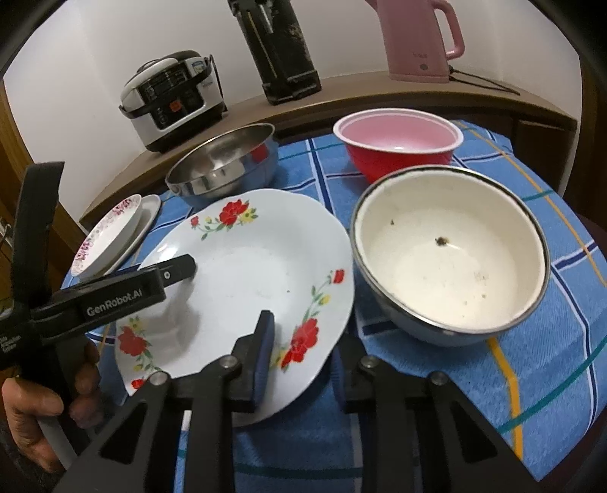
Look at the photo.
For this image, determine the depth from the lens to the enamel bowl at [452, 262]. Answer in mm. 124
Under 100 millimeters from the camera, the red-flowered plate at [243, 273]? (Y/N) N
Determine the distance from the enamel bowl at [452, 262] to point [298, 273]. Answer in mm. 100
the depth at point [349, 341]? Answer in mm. 91
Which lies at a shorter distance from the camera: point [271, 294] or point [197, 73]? point [271, 294]
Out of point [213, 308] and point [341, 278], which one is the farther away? point [213, 308]
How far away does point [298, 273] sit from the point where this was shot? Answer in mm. 143
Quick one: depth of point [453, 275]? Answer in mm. 119
